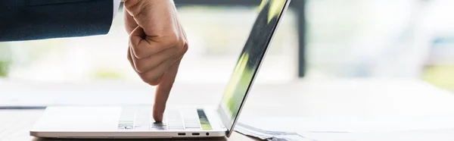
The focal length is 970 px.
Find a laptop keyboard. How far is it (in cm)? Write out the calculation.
Location: (168, 120)
Opposite edges: (119, 119), (209, 122)
Apparent size = sqrt((209 - 119)^2 + (122 - 119)^2) = 90 px
Real size: about 10.6 cm
Distance from the camera = focal length * real size / apparent size = 970 * 10.6 / 90 = 114.2 cm
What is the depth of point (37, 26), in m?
1.068
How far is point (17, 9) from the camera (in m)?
1.052
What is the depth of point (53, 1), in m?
1.054
